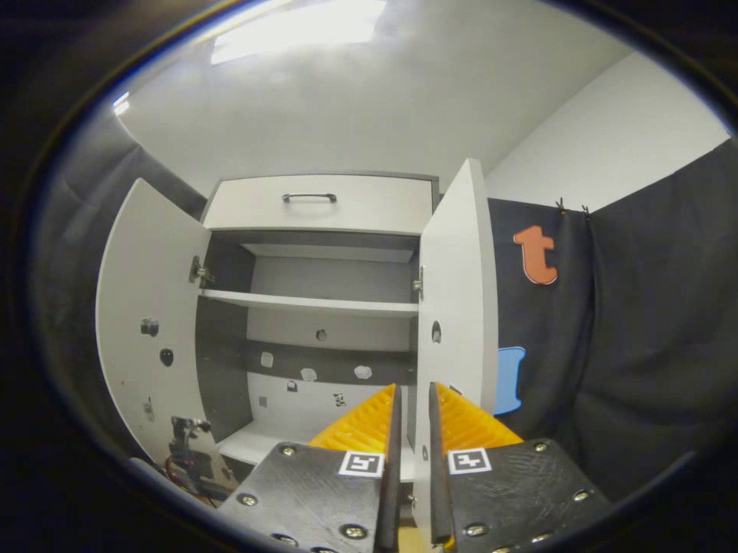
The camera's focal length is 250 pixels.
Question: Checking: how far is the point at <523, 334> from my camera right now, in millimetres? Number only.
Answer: 656

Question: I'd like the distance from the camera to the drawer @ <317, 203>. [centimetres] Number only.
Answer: 47.1

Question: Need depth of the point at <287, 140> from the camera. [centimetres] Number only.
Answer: 166.4

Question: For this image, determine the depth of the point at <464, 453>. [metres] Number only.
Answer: 0.061

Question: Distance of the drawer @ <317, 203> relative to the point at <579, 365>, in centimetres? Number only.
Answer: 99.8

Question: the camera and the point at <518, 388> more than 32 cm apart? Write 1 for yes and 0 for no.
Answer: 1

